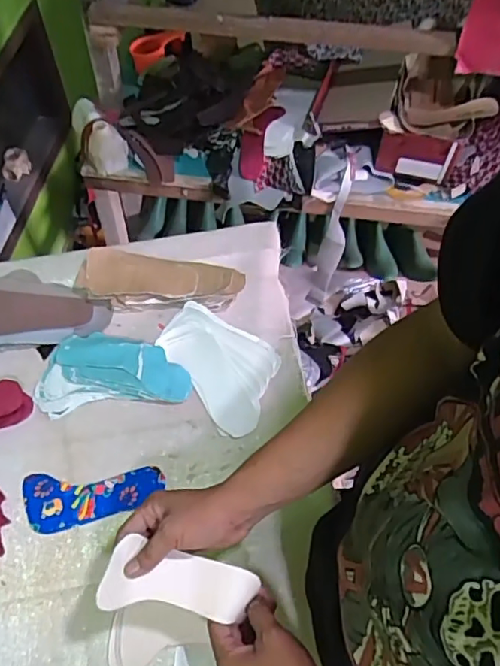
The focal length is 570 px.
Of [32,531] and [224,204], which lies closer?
[32,531]

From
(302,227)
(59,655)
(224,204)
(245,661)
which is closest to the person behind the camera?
(245,661)

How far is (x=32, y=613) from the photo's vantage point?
634 mm

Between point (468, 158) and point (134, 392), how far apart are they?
0.80 m

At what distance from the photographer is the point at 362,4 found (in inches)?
47.33

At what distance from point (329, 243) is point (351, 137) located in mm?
215

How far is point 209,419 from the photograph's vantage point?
76.4 centimetres

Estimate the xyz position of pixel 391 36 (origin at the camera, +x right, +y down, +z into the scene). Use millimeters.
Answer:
(237, -501, 1018)

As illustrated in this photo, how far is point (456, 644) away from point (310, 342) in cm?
134.2

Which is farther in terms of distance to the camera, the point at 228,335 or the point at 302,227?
the point at 302,227

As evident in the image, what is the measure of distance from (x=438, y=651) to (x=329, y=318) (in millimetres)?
1354

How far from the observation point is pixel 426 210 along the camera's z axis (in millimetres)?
1118

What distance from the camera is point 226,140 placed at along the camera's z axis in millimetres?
1117

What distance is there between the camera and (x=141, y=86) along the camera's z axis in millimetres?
1218

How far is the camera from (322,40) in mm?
1032

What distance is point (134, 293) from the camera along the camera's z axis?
2.686 ft

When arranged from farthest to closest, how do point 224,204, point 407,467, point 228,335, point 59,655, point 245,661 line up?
point 224,204
point 228,335
point 59,655
point 245,661
point 407,467

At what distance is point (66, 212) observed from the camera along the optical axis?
1.74 metres

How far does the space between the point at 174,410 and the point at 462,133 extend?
2.409ft

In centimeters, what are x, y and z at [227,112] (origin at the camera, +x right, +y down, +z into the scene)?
(-4.8, -41.9, 112.0)

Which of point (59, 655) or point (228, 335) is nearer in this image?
point (59, 655)

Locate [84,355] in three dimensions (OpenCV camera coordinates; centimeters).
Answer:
(-23.1, 3.3, 77.4)

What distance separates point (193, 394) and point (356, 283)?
3.263ft
